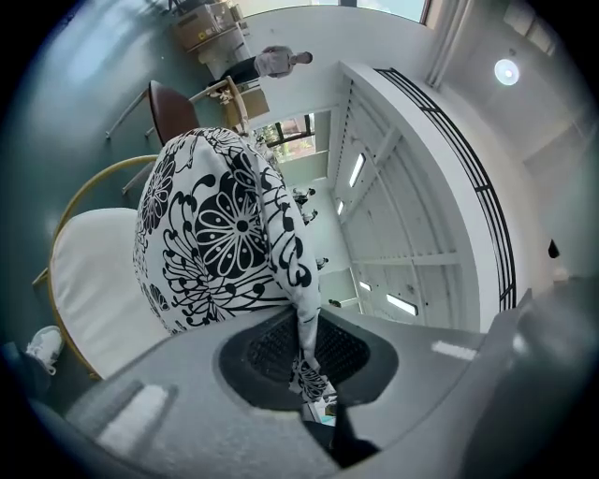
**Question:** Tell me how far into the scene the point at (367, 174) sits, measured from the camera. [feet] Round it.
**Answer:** 10 feet

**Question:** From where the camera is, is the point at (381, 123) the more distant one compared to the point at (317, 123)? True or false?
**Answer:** false

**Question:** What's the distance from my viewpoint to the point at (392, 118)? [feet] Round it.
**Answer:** 4 feet

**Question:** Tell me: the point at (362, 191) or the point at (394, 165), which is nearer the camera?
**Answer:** the point at (394, 165)

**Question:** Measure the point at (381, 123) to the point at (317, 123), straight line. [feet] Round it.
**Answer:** 6 feet

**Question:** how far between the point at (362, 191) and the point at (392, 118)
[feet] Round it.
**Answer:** 7 feet

